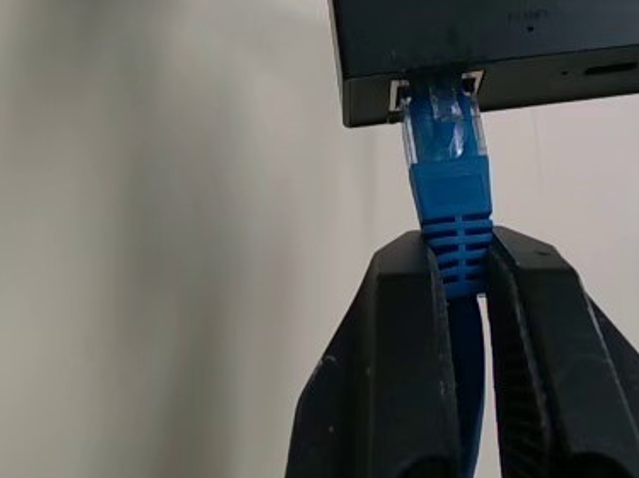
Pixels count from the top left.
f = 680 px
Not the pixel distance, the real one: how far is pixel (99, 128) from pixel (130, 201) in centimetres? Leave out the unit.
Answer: 2.6
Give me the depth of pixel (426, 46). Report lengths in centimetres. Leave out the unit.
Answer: 9.8
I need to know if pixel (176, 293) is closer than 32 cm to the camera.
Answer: Yes
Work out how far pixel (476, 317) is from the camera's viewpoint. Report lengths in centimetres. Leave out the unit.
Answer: 8.9
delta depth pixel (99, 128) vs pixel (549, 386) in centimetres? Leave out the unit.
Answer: 15.1
